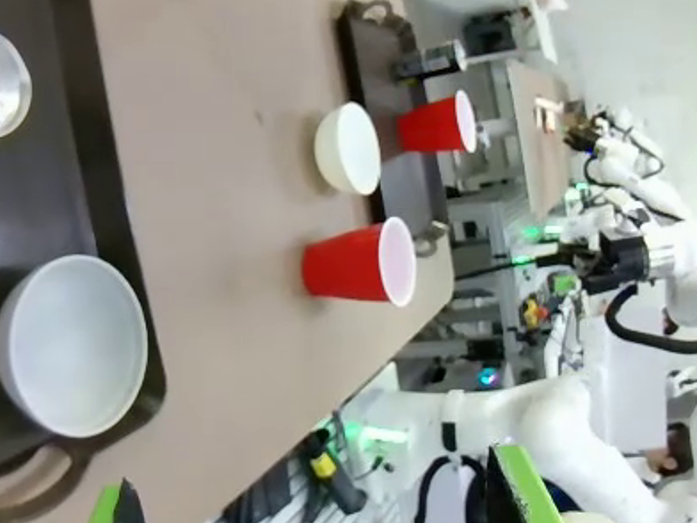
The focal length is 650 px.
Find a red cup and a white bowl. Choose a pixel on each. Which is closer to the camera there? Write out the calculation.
Red cup: pixel (367, 264), depth ≈ 67.6 cm
White bowl: pixel (70, 333), depth ≈ 42.1 cm
Depths: 42.1 < 67.6
Closer to the camera: white bowl
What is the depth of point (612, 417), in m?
2.233
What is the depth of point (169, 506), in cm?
50.3
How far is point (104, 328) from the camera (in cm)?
43.1
